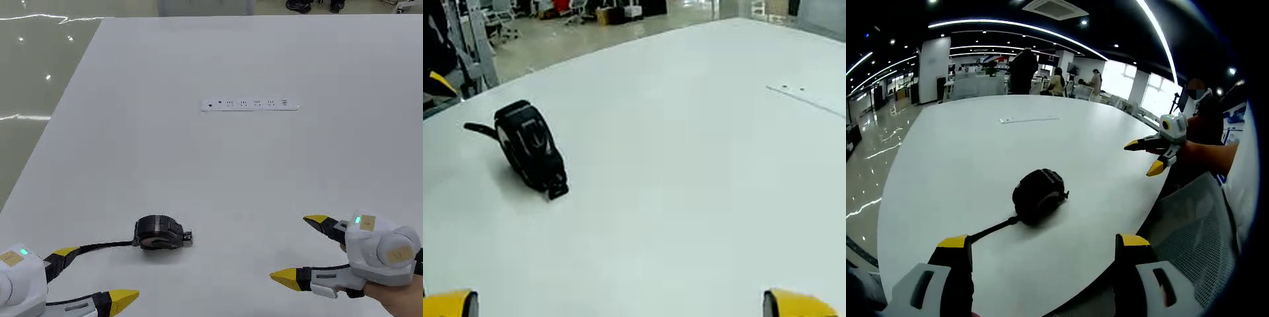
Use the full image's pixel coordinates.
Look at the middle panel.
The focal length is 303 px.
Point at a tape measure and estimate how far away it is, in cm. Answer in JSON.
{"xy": [533, 144], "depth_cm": 29.4}
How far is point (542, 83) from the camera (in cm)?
59.3
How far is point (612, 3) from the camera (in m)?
4.32
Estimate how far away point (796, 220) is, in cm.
24.4
